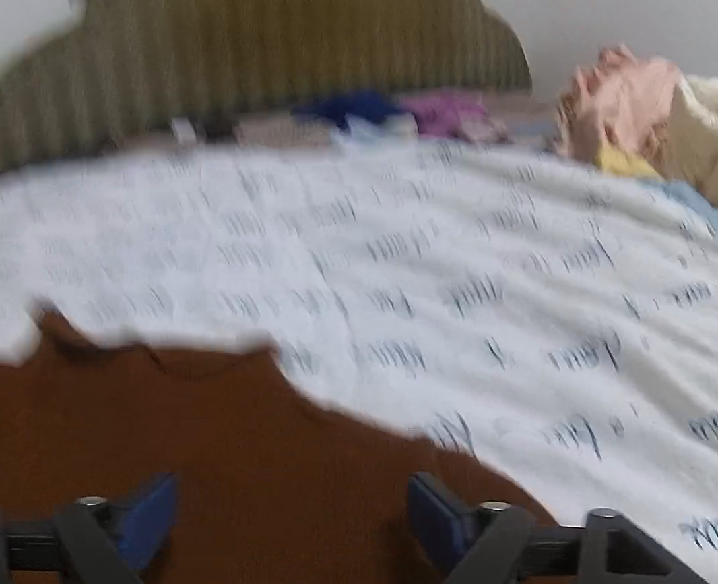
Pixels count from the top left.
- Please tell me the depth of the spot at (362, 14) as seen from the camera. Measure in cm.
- 141.1cm
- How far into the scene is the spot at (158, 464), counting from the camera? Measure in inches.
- 7.8in
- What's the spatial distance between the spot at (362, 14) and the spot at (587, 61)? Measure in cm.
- 104.2cm
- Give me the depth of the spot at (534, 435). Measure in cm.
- 21.6cm
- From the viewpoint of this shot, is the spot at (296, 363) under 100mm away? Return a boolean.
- false
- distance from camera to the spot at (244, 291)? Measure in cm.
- 34.0cm
